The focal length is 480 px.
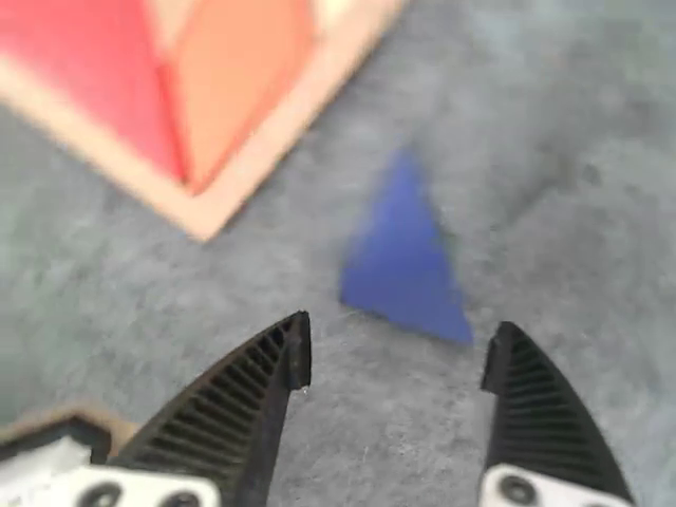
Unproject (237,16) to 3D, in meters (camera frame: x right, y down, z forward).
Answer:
(-0.023, -0.056, 0.117)

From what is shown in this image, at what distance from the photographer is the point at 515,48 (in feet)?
0.452

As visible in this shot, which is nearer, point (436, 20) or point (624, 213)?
point (436, 20)

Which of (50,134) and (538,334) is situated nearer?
(50,134)

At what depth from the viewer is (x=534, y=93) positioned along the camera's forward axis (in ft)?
0.465

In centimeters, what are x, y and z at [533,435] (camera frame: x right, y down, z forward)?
(3.6, 3.3, 8.6)

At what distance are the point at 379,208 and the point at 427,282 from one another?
0.093 ft

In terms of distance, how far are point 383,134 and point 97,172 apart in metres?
0.082

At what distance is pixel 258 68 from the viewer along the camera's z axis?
121 mm

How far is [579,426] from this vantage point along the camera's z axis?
8.7 cm

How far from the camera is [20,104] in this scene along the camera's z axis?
12.0 centimetres

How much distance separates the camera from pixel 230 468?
0.256 feet

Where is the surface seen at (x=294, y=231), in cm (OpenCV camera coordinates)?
(-1.2, -0.5, 14.5)

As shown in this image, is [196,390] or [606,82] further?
[606,82]

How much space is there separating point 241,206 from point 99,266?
0.149 ft

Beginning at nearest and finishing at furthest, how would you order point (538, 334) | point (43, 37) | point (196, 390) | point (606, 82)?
point (196, 390) < point (43, 37) < point (606, 82) < point (538, 334)

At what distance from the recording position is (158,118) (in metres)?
0.121

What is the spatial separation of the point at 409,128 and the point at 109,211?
0.090 meters

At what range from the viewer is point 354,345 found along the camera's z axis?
0.158m

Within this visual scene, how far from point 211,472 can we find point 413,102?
0.108 metres

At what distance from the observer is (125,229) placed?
14.0 cm

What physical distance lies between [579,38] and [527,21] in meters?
0.017

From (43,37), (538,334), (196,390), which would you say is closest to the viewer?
(196,390)
